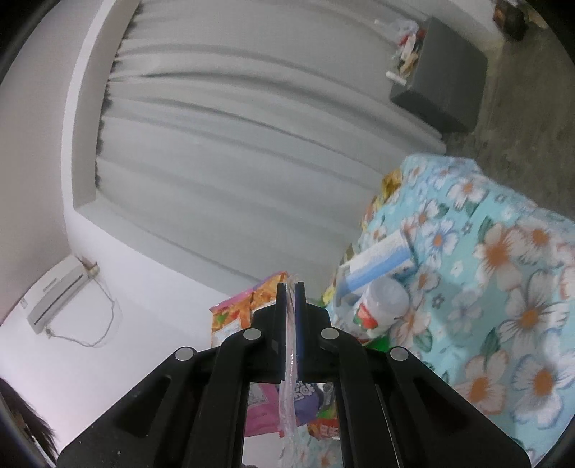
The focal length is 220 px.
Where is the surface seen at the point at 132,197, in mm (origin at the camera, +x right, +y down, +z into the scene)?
(-1183, -332, 1346)

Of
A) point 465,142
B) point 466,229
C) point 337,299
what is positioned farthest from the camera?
point 465,142

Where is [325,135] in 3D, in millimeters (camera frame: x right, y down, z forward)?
(191, -552, 1063)

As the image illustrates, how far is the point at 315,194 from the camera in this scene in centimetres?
123.2

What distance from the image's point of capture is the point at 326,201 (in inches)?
48.72

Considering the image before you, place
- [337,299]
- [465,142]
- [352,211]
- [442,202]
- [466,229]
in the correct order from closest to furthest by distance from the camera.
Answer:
[466,229] < [442,202] < [337,299] < [465,142] < [352,211]

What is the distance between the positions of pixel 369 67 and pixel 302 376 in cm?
139.0

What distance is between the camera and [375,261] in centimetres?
36.1

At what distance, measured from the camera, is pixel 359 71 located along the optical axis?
0.92 meters

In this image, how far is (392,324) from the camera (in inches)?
11.07

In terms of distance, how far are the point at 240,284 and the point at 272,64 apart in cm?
139.1

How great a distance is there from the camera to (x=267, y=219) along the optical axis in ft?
4.40

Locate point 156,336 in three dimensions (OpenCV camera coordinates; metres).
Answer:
(-1.122, 0.805, 1.508)

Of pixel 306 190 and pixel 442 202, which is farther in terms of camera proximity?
pixel 306 190

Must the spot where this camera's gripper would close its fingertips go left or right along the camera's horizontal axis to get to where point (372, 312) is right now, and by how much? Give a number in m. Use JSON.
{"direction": "right", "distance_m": 0.111}

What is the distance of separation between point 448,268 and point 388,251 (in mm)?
126

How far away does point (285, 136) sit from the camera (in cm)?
109.4

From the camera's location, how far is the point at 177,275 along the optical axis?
134.8 centimetres

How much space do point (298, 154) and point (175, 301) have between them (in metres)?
1.30

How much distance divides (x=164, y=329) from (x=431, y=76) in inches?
93.89

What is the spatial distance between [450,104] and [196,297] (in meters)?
1.88

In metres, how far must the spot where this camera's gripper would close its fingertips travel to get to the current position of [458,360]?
0.20

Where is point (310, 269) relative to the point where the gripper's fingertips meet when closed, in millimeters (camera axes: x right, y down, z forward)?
(140, 151, 1335)

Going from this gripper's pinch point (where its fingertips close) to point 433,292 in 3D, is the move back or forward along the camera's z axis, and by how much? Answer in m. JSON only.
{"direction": "forward", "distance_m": 0.111}

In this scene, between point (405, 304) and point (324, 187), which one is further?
point (324, 187)

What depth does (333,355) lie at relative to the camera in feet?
0.24

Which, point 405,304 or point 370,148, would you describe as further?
point 370,148
